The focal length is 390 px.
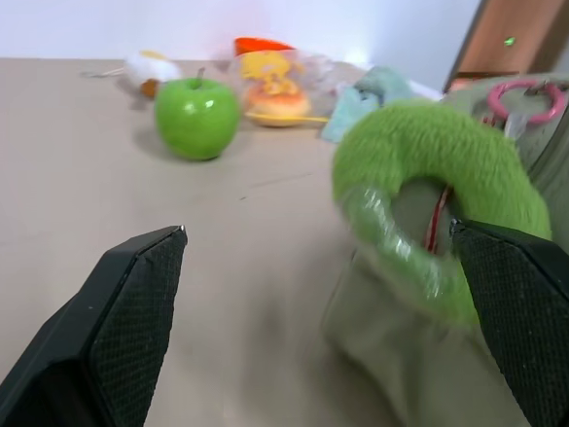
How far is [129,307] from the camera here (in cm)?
6.8

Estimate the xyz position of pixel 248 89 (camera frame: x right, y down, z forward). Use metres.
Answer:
(-0.042, -0.145, 0.449)

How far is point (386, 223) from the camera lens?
12.0 cm

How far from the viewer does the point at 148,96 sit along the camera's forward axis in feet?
1.511

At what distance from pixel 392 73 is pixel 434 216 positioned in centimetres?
48.4

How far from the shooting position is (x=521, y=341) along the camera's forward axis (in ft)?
0.236

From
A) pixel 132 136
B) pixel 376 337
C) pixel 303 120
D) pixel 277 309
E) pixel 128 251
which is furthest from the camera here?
pixel 303 120

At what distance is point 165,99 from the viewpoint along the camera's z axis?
0.326 m

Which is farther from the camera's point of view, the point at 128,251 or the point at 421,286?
the point at 421,286

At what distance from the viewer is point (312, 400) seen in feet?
0.606

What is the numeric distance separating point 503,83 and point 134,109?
15.24 inches

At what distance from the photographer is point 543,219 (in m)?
0.111

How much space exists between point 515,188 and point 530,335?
0.182 feet

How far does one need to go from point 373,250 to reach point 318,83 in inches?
16.13

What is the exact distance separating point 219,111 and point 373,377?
0.243 meters

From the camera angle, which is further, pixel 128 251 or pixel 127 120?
pixel 127 120

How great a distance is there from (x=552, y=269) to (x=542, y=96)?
8.6 cm

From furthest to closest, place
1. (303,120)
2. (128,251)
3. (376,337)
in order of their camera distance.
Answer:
(303,120)
(376,337)
(128,251)

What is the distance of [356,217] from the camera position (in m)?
0.122

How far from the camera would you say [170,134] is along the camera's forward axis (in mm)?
330

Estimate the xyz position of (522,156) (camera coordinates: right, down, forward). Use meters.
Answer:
(0.078, -0.019, 0.123)

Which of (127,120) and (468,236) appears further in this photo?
(127,120)

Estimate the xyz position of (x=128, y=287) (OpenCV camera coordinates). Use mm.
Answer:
(-28, 13, 69)
